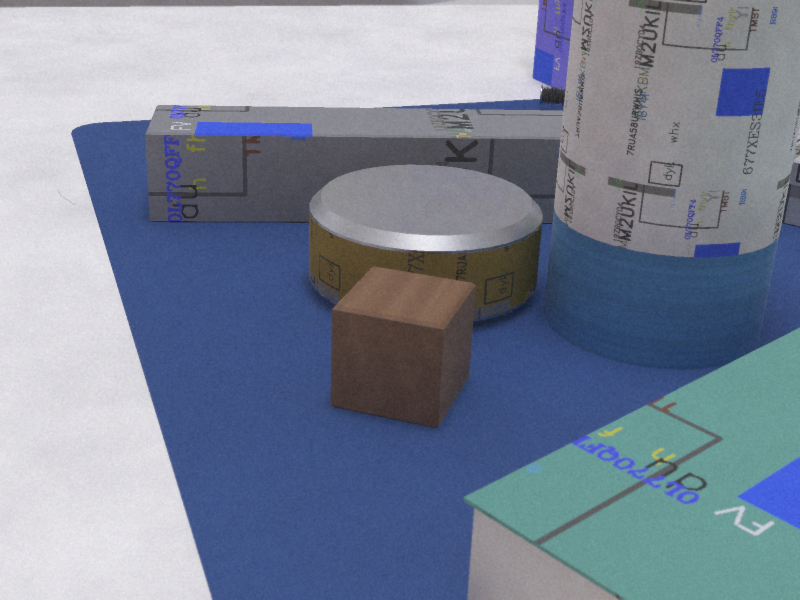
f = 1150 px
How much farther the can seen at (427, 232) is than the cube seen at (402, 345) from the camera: 6 centimetres.
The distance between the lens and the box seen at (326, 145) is 47 centimetres.
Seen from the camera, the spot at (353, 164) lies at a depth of 48 centimetres.
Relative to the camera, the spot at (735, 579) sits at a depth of 23 centimetres.
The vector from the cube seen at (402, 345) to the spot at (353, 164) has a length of 17 centimetres.
